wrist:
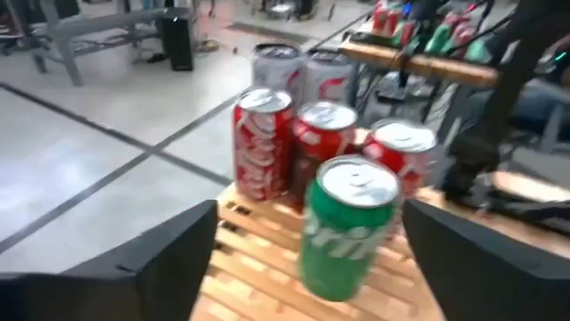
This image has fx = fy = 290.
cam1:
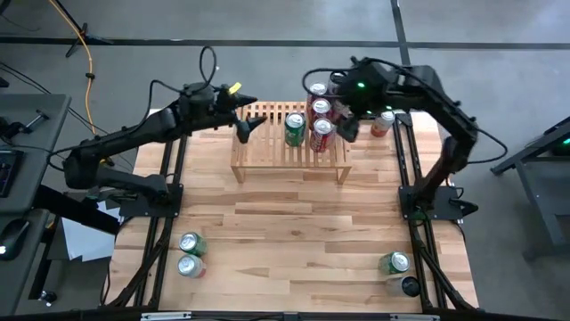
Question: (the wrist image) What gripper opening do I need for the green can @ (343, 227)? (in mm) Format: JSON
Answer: {"estimate_mm": 61}

